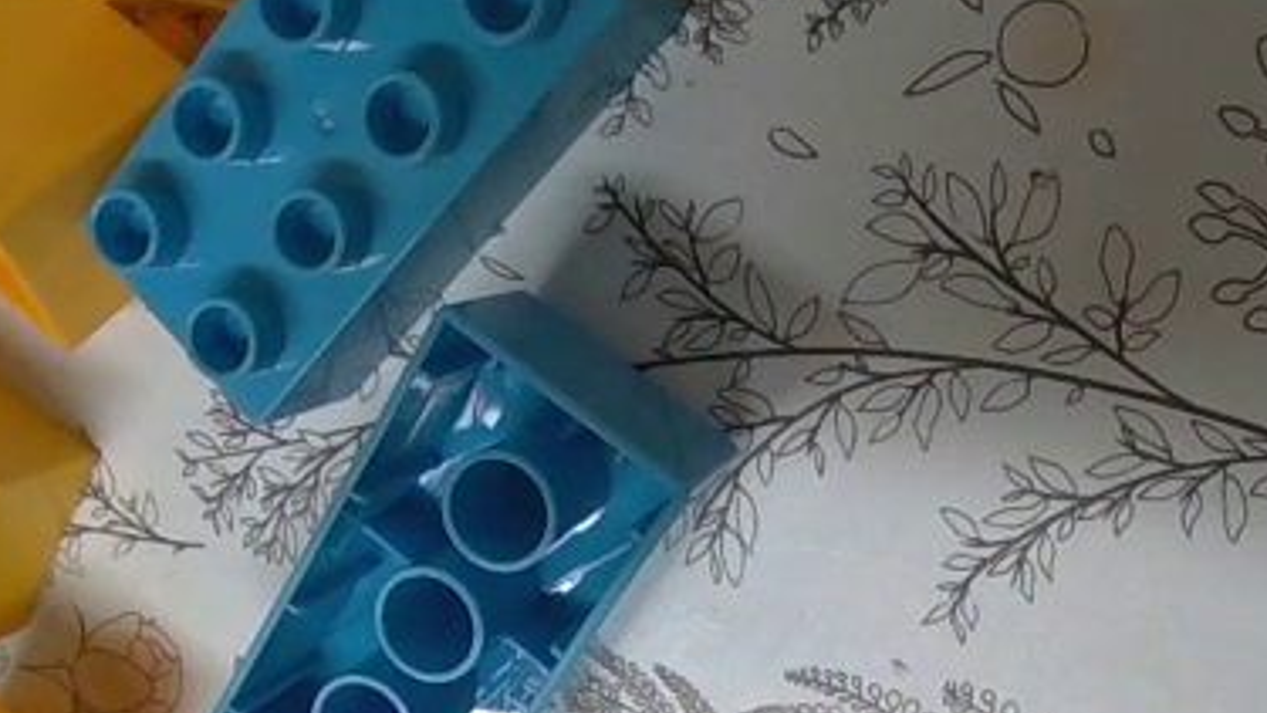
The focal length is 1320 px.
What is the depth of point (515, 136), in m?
0.134
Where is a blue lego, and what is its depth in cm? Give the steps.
Pixel: (447, 21)
Endpoints: (240, 3), (494, 225)
Span in pixels = sqrt((494 - 240)**2 + (225 - 3)**2) = 337 px
Physical span ~ 3.4 cm
Distance from the camera = focal length * physical span / span in pixels = 1320 * 3.4 / 337 = 13.3 cm
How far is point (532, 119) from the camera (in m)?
0.133
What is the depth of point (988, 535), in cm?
14.6
